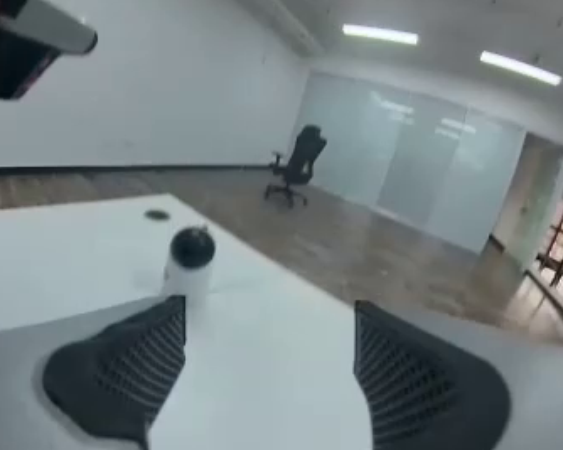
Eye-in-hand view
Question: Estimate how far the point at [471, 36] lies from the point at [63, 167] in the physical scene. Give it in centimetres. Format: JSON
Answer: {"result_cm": 598.2}

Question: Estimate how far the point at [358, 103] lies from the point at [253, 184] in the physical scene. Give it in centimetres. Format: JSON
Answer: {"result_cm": 248.8}

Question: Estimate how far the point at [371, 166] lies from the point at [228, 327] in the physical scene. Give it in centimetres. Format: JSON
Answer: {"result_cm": 452.8}

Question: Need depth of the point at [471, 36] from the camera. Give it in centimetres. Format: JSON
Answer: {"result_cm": 291.5}

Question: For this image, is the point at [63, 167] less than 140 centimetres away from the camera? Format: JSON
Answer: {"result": false}

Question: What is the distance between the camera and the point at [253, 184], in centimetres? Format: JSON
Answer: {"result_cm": 378.7}

